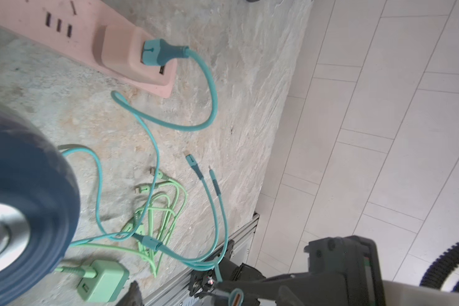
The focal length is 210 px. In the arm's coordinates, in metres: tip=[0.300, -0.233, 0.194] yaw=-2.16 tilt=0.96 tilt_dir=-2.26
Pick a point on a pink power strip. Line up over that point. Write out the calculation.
Pink power strip: at (48, 10)
Where the gripper would land: (44, 172)
Gap right in the image ≈ 0.030 m
Gap up in the image ≈ 0.108 m
Image right, in the arm's axes = (cos(yaw), sin(yaw)) = (cos(-2.16), sin(-2.16)) = (-0.556, -0.831)
Image up, in the arm's axes = (-sin(yaw), cos(yaw)) = (0.831, -0.556)
Move = gap right × image right + gap up × image up = 0.030 × (-0.556, -0.831) + 0.108 × (0.831, -0.556) = (0.073, -0.085) m
Target = tip + move = (0.300, -0.233) + (0.073, -0.085) = (0.373, -0.318) m
Length of the move = √(0.073² + (-0.085)²) = 0.112 m
Lined up already (within 0.02 m)? 0.112 ≥ 0.02, so no
